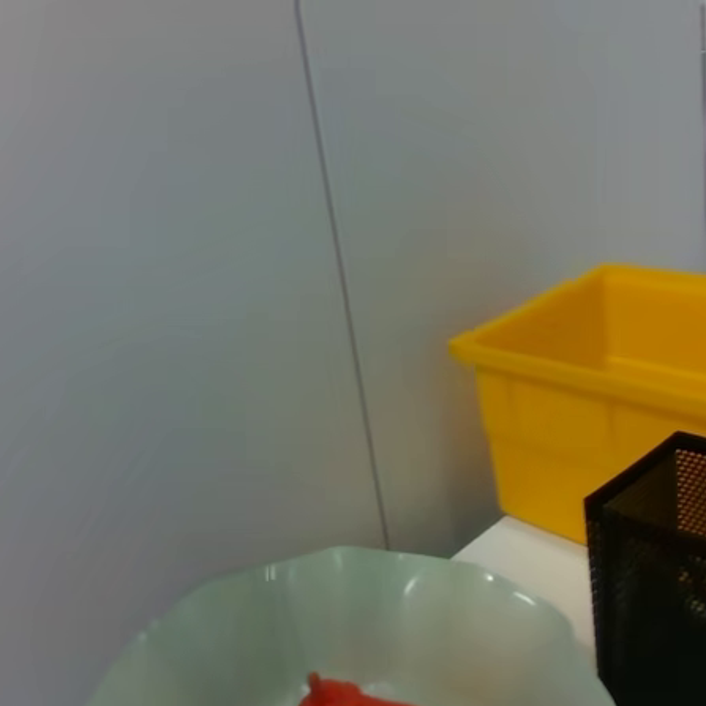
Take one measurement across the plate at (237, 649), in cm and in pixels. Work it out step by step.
True size ≈ 19.9 cm
Edge pixels: (125, 652), (588, 652)
Apparent size = 588 - 125 = 463 px
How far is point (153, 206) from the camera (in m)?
0.423
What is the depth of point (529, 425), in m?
0.525
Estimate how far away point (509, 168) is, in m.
0.591
